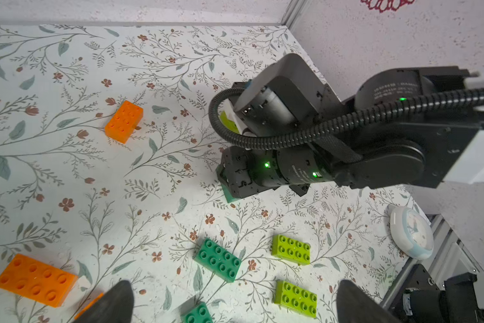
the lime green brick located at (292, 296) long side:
6.8 cm
